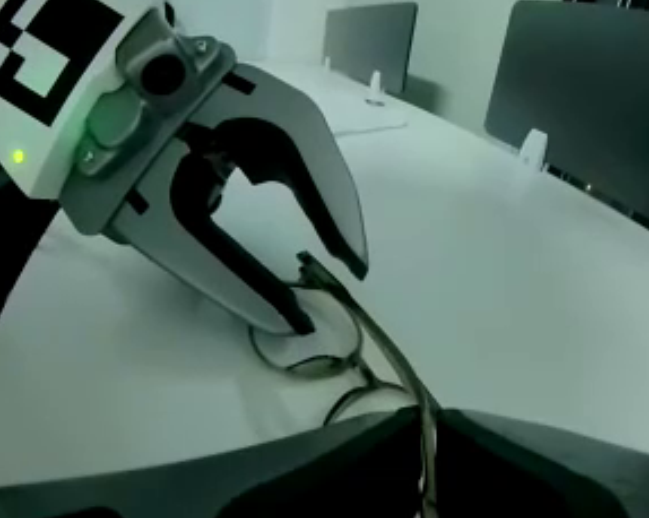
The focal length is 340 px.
Q: Is the spot at 340,200 or the spot at 618,170 the nearer one?
A: The spot at 340,200.
Q: Looking at this photo, what's the depth of the spot at 564,279?
A: Roughly 225 mm.
Q: checking depth order, the spot at 469,53 or the spot at 335,301 nearer the camera?
A: The spot at 335,301.
Q: Camera-to-spot at 523,381 range?
A: Roughly 154 mm.
Q: From this vantage point, how far off is the spot at 209,118?
A: Roughly 151 mm.
Q: What is the Euclidean distance between the spot at 335,301 and the spot at 340,200?
A: Roughly 74 mm.
Q: Estimate how far the spot at 618,170 lies from the spot at 564,279 in the physical scene.
A: Roughly 240 mm.
